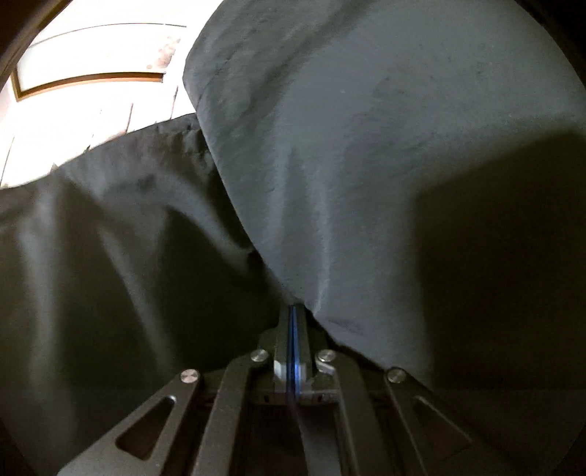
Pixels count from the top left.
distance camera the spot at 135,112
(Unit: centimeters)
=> about 86.1cm
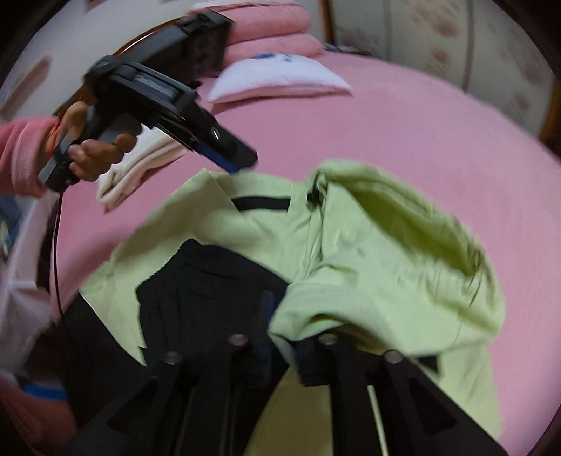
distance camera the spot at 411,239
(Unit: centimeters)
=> about 22.6cm
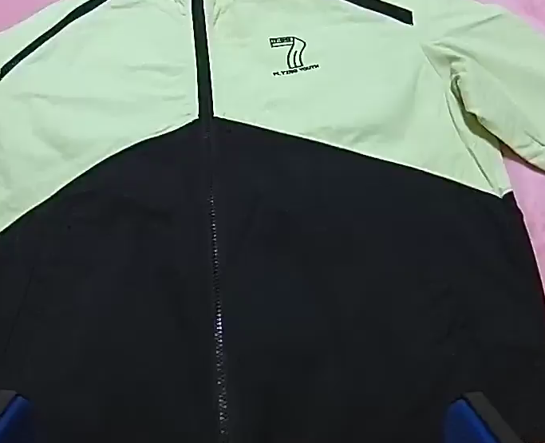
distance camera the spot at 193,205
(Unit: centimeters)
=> about 43.6cm
